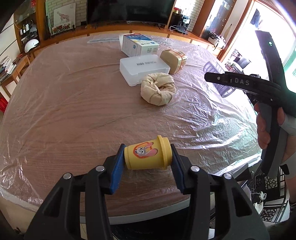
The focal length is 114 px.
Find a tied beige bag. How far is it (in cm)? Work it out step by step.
Location: (157, 88)
Endpoints: (140, 89), (176, 89)
Span in pixels = 176 - 140 = 36 px
Real span: about 5.2 cm
Depth = focal length * real span / span in pixels = 114 * 5.2 / 36 = 16.5 cm
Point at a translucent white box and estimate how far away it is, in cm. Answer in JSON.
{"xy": [143, 68], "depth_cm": 16.9}
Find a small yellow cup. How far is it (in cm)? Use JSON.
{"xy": [147, 156], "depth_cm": 9.6}
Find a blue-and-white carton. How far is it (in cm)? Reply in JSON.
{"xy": [139, 45], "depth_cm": 17.8}
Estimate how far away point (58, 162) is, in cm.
9.9
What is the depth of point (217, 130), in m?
0.165
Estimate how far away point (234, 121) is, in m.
0.190
